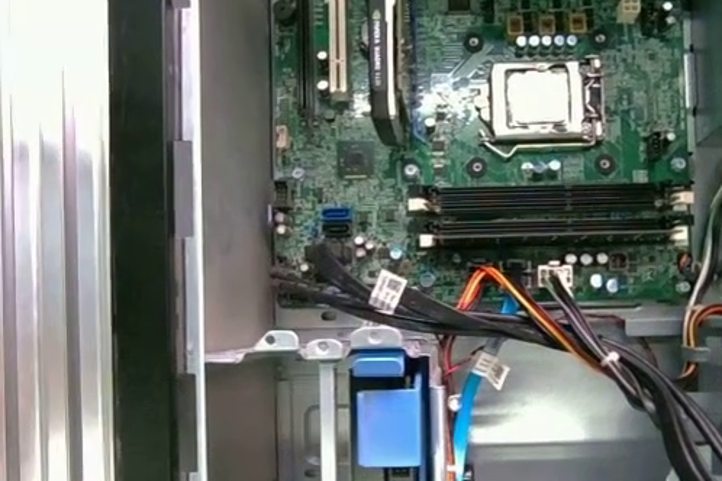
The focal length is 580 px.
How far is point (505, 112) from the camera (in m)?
0.33
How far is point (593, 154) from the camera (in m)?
0.34
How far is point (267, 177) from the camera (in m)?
0.33
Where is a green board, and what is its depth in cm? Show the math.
Position in the image: (469, 6)
Edges: (276, 129), (686, 129)
Size in the image = 686 - 276 = 410 px
Physical size ≈ 24.1 cm
Distance from the camera = focal length * physical size / size in the image = 580 * 24.1 / 410 = 34.1 cm
